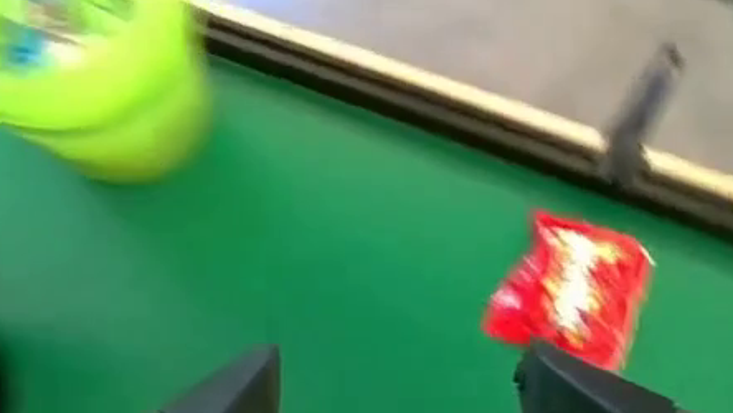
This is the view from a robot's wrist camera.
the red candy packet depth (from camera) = 29.4 cm
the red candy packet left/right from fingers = 10.6 cm right
